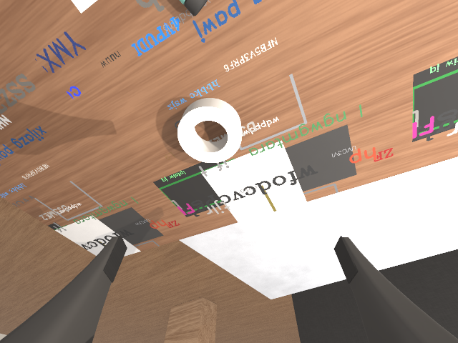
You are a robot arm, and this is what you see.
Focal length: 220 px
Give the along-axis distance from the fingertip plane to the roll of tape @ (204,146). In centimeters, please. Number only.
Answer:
11.4
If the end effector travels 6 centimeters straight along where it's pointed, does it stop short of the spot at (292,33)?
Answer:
Yes.
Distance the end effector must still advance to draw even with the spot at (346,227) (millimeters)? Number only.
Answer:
125
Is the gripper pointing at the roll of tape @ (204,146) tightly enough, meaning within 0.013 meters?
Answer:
No.
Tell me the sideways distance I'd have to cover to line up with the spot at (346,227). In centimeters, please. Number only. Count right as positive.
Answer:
15.9
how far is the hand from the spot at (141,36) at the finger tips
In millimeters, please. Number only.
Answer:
159
